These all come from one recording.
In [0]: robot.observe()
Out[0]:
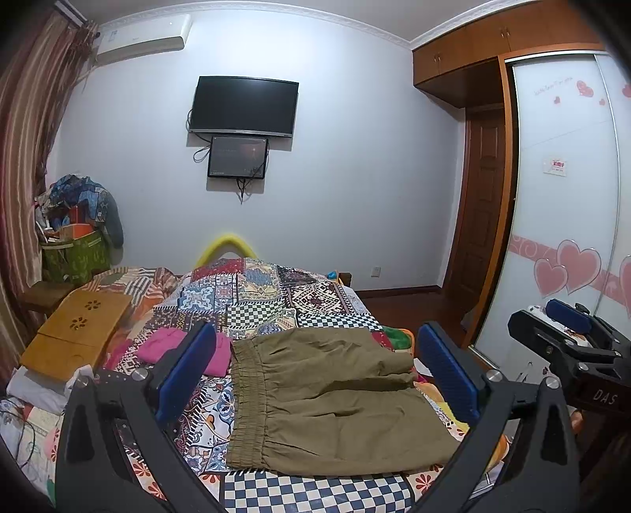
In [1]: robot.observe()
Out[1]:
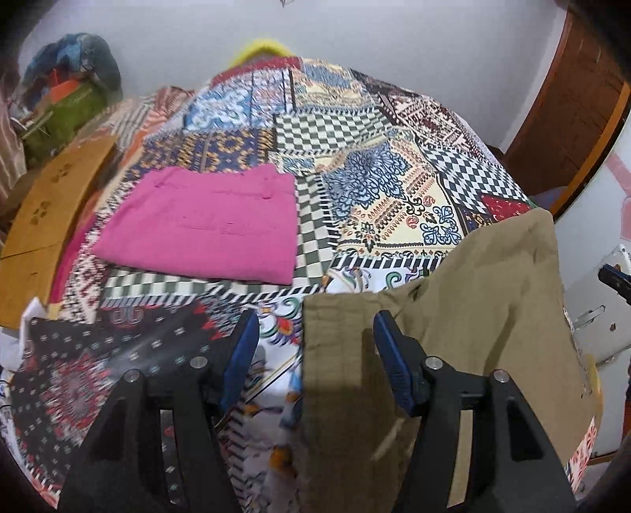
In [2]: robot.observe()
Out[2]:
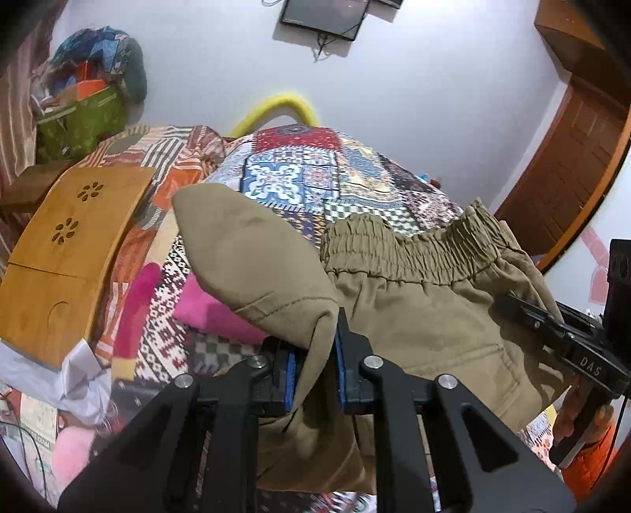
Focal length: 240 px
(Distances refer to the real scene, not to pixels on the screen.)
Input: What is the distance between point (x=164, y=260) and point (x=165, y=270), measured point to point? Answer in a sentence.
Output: Between point (x=164, y=260) and point (x=165, y=270), the distance is 27 millimeters.
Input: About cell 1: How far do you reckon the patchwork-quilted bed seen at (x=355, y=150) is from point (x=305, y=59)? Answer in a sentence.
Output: The distance from the patchwork-quilted bed seen at (x=355, y=150) to point (x=305, y=59) is 416 millimeters.
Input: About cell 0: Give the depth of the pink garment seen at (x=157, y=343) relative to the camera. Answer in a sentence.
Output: The pink garment seen at (x=157, y=343) has a depth from the camera of 499 millimeters.
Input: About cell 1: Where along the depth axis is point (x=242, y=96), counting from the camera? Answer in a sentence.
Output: From the lens, point (x=242, y=96) is about 395 millimeters away.
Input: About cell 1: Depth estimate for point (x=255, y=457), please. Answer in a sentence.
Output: Seen from the camera, point (x=255, y=457) lies at a depth of 127 millimeters.
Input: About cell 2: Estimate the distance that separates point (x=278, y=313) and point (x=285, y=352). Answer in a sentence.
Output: The actual distance between point (x=278, y=313) and point (x=285, y=352) is close to 15 millimeters.
